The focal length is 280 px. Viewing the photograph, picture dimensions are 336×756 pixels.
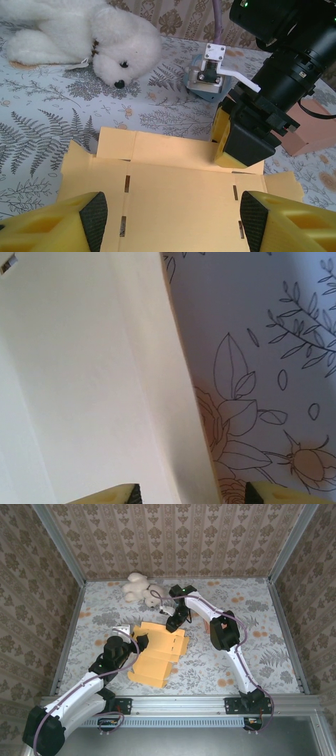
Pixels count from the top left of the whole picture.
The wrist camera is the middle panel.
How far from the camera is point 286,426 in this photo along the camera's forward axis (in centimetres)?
10.1

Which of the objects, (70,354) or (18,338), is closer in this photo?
(70,354)

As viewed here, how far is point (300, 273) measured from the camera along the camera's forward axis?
0.299ft

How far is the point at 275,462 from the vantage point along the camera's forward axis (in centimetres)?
10.5

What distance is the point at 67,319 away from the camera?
0.132m

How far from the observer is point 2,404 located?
7.39 inches

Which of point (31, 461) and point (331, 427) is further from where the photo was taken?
point (31, 461)

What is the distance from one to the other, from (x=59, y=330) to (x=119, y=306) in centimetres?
4.0

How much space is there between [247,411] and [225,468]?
0.027 m

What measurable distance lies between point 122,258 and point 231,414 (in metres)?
0.073

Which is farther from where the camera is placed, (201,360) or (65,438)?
(65,438)

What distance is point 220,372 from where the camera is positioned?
0.362ft

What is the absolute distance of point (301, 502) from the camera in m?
0.069

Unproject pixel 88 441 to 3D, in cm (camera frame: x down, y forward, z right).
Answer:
(3.4, 15.3, -4.3)

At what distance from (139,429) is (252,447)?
5.4 cm

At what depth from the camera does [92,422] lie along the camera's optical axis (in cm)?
14.9

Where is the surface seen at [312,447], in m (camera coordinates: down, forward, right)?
(0.025, 0.097, 0.053)
